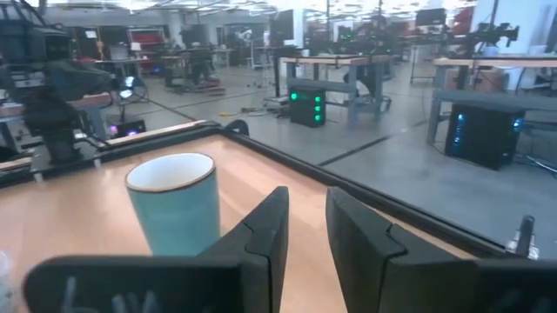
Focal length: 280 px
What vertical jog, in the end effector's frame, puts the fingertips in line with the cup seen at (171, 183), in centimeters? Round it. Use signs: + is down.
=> 6
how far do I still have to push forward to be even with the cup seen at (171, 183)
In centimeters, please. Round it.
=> 15
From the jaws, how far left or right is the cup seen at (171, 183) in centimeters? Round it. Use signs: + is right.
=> -12
